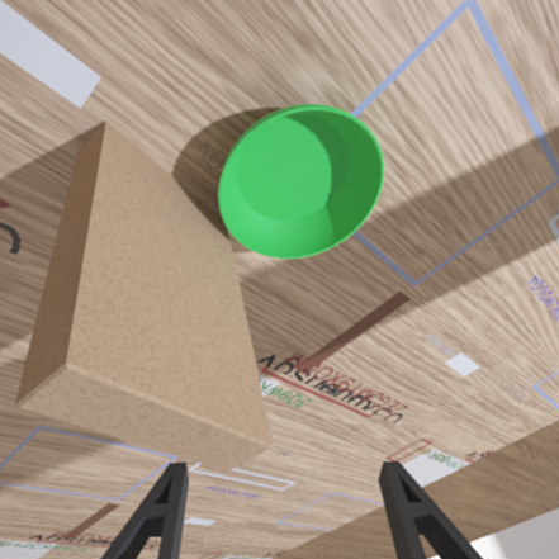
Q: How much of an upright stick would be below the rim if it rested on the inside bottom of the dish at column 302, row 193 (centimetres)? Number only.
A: 2
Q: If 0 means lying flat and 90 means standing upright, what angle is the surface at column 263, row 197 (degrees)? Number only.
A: 0
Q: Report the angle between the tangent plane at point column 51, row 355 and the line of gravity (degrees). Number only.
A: 0
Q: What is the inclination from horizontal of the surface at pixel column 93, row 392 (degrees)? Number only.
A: 0
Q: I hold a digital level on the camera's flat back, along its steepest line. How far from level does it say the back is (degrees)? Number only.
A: 44
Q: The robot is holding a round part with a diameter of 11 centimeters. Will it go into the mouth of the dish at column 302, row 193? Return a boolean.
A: false
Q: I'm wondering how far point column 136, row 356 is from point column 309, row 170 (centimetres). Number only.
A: 13
